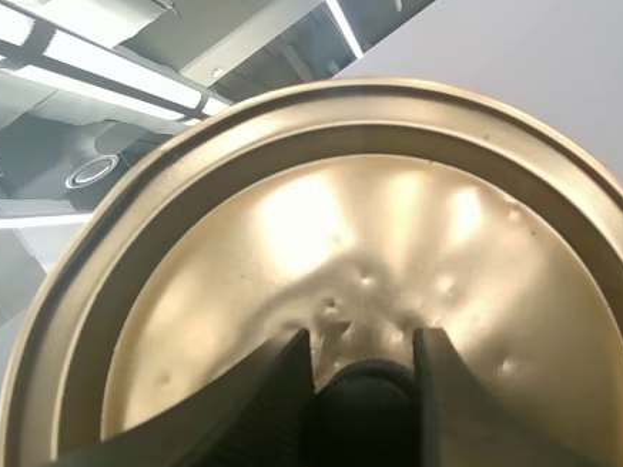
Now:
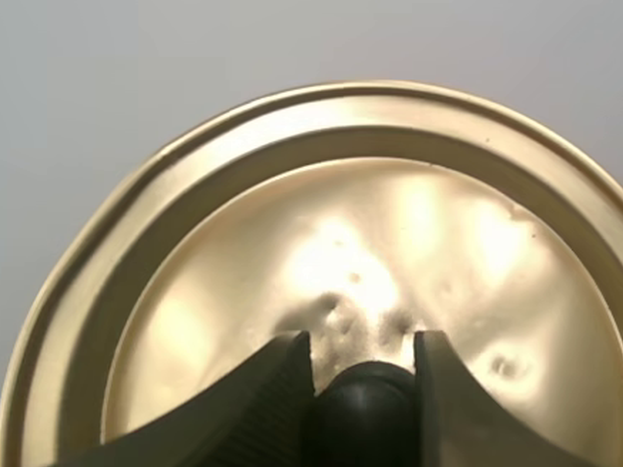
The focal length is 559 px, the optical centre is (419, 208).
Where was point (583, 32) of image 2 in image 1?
out of view
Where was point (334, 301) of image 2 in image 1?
moved
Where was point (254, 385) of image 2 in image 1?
on the gripper
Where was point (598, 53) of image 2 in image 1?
out of view
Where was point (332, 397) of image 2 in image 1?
on the gripper
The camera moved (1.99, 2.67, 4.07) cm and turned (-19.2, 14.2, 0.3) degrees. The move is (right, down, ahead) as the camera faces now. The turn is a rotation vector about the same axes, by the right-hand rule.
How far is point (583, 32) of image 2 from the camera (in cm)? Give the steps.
Match in image 1: out of view, so can't triangulate
Estimated depth ≈ 39.2 cm
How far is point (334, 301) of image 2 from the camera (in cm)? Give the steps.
Match in image 1: it moved, so can't triangulate
Estimated depth ≈ 14.4 cm
